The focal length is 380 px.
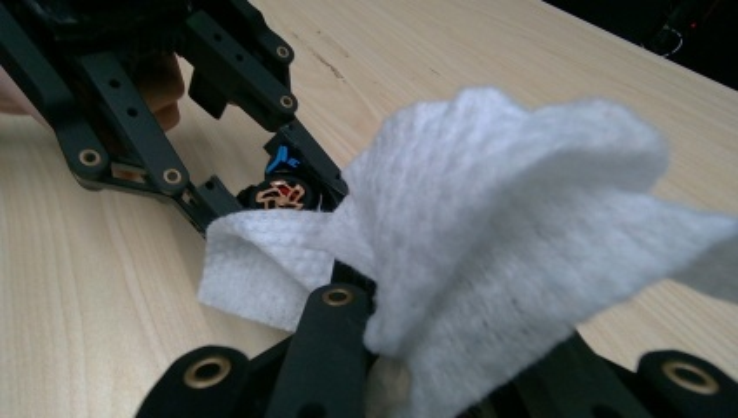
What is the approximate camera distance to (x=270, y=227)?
0.351 ft

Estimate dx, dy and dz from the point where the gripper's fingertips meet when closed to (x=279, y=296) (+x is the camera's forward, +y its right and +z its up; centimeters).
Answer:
(0.8, -3.7, -2.2)

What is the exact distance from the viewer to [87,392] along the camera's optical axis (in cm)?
14.3

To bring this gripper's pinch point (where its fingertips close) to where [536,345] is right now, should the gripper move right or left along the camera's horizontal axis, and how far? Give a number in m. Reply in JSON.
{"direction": "right", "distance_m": 0.017}

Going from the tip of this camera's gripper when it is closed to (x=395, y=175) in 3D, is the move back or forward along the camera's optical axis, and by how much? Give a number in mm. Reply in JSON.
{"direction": "back", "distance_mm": 37}

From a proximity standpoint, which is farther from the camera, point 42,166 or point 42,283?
point 42,166

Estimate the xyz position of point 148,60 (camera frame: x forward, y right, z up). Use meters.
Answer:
(0.161, -0.094, 0.064)

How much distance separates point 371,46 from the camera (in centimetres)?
36.0

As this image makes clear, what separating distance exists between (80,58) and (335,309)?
0.385 ft

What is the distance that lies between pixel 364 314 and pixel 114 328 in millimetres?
143

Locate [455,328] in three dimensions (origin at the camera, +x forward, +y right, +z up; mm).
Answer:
(65, 15, -21)

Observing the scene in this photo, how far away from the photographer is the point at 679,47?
1391 mm

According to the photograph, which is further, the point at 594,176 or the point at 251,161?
the point at 251,161

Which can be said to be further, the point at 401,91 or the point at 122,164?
the point at 401,91

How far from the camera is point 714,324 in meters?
0.186

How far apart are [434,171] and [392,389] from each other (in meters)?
0.041

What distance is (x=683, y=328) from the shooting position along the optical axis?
18.4cm

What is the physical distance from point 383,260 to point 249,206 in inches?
2.98

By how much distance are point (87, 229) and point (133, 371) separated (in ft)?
0.282

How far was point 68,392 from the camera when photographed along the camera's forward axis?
0.469 ft

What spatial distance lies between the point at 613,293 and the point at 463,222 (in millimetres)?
23

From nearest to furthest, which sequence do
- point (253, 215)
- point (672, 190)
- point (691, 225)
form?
1. point (691, 225)
2. point (253, 215)
3. point (672, 190)

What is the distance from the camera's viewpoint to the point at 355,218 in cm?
8.9

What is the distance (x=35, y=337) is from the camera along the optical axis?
155 mm

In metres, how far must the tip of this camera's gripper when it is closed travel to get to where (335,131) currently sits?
0.168

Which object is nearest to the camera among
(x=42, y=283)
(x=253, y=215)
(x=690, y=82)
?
(x=253, y=215)

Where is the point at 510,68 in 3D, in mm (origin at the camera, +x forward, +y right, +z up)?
(353, 133, 131)
